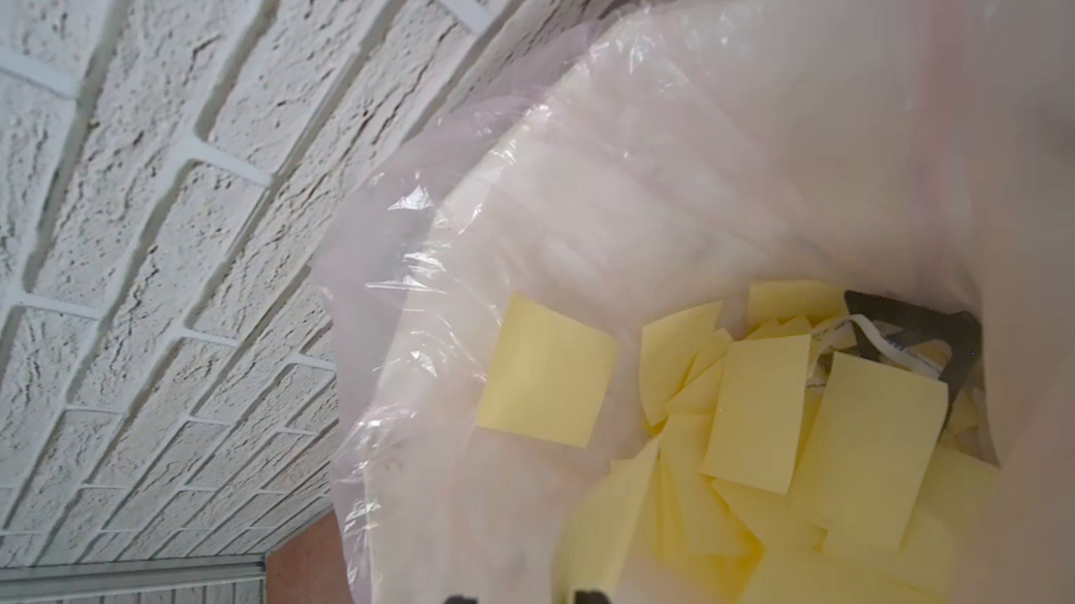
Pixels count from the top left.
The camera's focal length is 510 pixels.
Next: overall length of the pale yellow sticky note at column 762, row 387.
Maybe 76 millimeters.
From where this photo was taken, how far away is the pale yellow sticky note at column 762, row 387?
Its depth is about 280 millimeters.
